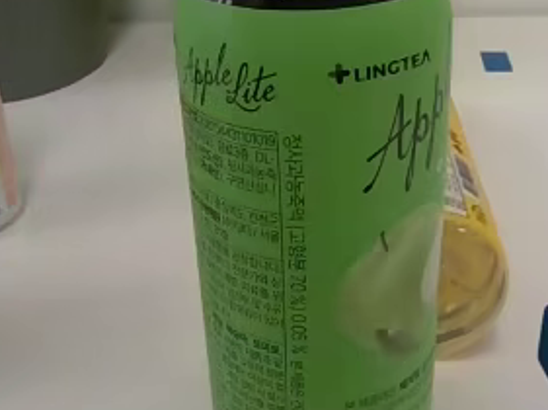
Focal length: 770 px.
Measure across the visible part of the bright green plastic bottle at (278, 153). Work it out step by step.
Real span ≈ 5.9 cm
Opposite edges: (188, 153), (445, 153)
Apparent span = 445 - 188 = 257 px
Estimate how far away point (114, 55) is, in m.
0.597
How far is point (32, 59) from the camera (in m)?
0.518
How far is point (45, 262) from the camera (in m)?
0.354
